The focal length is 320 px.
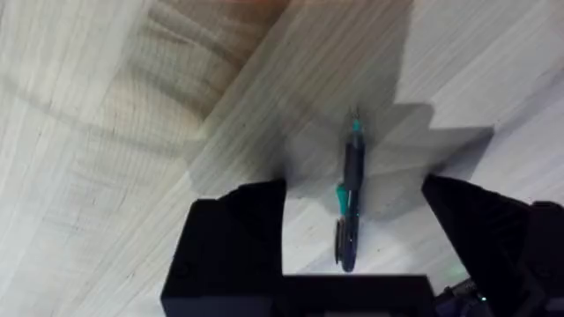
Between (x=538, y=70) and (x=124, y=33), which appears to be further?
(x=538, y=70)

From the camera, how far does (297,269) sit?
266mm

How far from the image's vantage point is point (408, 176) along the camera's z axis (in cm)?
21.0

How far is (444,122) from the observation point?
18.5 cm

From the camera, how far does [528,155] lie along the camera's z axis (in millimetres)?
209

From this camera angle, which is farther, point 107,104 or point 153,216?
point 153,216

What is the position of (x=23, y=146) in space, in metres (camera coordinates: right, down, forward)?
(-0.134, -0.008, 0.168)

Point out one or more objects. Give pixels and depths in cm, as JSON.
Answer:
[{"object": "slim black pen", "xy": [350, 198], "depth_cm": 20.9}]

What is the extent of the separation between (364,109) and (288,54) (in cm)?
5.3

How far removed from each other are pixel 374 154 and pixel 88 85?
0.157 metres

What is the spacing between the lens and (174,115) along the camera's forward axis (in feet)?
0.543

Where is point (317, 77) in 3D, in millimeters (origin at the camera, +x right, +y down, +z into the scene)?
(19, -42, 160)

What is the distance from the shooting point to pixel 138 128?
0.168 metres

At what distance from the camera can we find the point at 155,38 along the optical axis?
14.1 centimetres

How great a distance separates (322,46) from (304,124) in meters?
0.043

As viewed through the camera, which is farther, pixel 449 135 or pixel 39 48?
pixel 449 135

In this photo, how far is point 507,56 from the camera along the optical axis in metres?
0.163

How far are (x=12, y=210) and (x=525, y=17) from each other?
0.978ft
